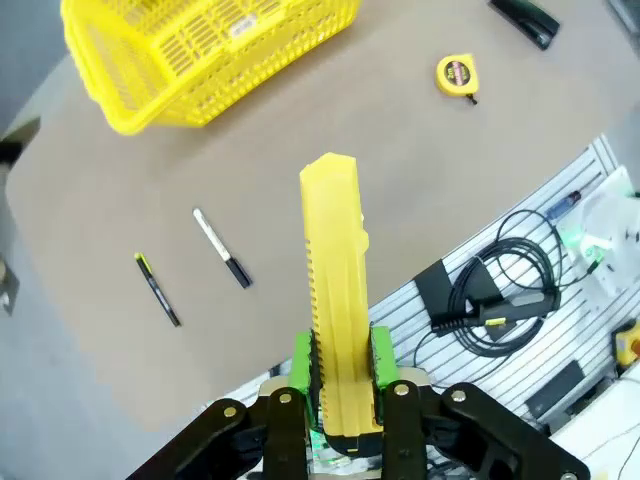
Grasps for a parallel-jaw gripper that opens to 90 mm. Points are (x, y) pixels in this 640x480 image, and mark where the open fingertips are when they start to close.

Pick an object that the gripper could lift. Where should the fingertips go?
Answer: [[429, 84], [479, 81]]

